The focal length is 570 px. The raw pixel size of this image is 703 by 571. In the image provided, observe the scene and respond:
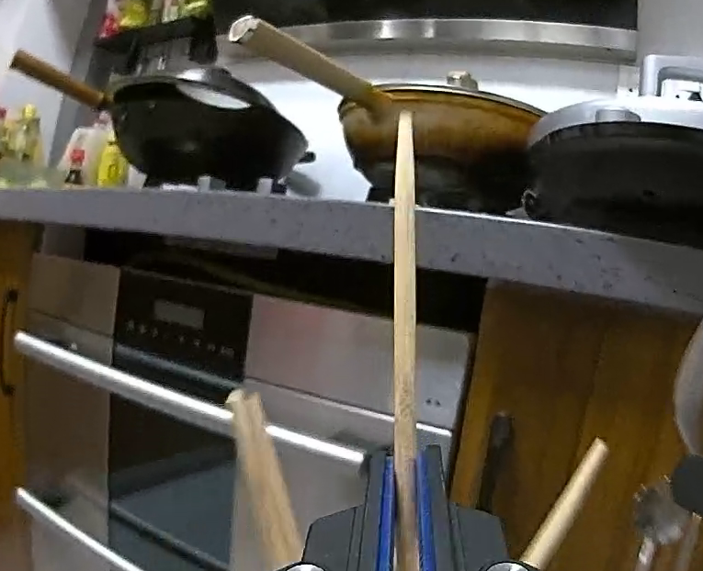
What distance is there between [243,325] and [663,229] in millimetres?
356

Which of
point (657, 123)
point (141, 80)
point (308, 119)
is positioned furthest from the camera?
point (308, 119)

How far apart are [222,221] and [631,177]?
0.331m

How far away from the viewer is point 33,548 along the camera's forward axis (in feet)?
2.233

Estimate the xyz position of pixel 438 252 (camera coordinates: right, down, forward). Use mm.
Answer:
(61, -23, 397)

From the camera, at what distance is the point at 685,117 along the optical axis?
31.1 centimetres

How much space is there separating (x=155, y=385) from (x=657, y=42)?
957mm

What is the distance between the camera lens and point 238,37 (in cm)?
50.1

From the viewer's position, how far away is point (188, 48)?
127.1cm

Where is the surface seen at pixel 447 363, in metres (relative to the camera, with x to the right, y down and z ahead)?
(0.071, 0.059, 0.417)

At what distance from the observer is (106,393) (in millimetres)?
590

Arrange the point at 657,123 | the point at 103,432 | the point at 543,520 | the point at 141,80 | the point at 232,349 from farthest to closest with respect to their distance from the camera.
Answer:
the point at 141,80
the point at 103,432
the point at 232,349
the point at 543,520
the point at 657,123

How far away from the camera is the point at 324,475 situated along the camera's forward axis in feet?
1.505

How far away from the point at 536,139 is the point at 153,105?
0.609 m

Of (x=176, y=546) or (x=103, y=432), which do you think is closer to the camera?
(x=176, y=546)

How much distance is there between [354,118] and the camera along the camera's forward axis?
27.44 inches

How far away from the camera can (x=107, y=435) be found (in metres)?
0.591

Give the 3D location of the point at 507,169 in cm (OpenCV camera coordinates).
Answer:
(18.1, -13.9, 64.0)

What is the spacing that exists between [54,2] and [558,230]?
5.178 ft

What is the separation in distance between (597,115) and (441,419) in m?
0.250

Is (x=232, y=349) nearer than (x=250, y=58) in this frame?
Yes

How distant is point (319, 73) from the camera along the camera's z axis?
0.561 metres

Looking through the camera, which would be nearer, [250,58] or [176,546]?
[176,546]
